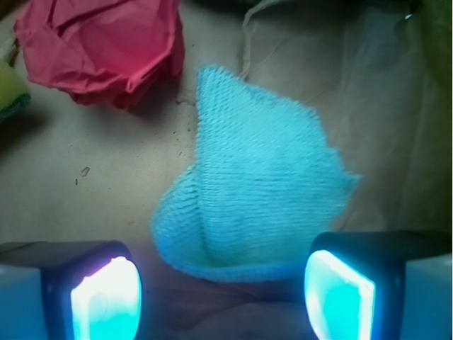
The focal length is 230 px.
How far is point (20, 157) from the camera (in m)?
0.093
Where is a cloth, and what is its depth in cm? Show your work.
Location: (266, 185)
Opposite edges: (229, 281), (287, 98)
Size in pixels = √((287 - 229)² + (281 - 98)²) = 192 px
True size ≈ 6.8 cm
Distance = focal length · true size / size in pixels = 230 · 6.8 / 192 = 8.1 cm
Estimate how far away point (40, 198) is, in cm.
9.4
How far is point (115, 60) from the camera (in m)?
0.061
